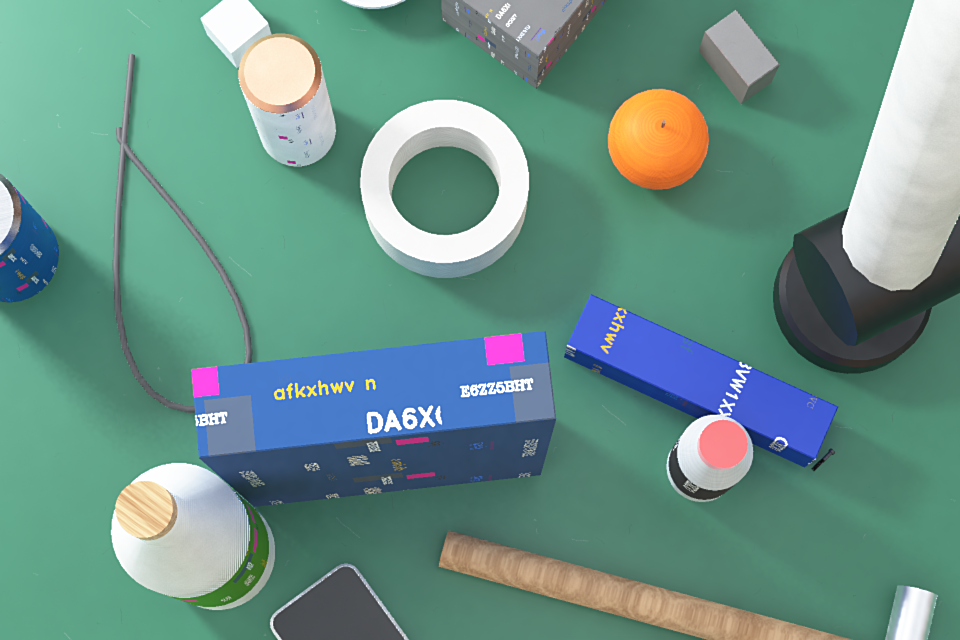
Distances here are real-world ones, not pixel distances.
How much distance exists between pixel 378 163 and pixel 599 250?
166 millimetres

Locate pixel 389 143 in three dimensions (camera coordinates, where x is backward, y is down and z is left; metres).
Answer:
(-1.319, -0.119, 0.061)

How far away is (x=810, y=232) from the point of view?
1208mm

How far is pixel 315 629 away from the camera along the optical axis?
1295 mm

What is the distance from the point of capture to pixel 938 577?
4.300 ft

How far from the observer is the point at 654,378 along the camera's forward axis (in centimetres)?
129.1

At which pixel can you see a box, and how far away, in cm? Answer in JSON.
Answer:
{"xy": [699, 380], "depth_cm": 129.0}

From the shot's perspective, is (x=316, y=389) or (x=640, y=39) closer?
(x=316, y=389)

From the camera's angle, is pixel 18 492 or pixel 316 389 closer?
pixel 316 389

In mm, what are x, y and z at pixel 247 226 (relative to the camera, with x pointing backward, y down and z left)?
(-1357, -65, 162)

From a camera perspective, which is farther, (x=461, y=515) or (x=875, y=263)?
(x=461, y=515)

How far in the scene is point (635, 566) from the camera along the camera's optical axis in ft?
4.30

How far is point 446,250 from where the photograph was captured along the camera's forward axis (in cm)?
130.5

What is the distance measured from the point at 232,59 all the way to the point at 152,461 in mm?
285

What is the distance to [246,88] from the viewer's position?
1.24 meters

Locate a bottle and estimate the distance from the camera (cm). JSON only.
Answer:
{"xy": [192, 537], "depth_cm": 108.4}

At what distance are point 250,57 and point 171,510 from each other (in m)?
0.35

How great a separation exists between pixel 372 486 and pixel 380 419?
225 mm

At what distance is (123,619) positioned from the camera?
1.30 m
